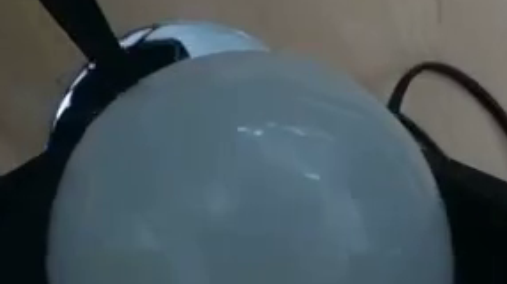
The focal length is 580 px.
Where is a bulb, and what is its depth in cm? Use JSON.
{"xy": [249, 260], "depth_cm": 7.5}
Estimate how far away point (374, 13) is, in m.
0.217
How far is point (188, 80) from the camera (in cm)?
8.7
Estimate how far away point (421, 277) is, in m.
0.080
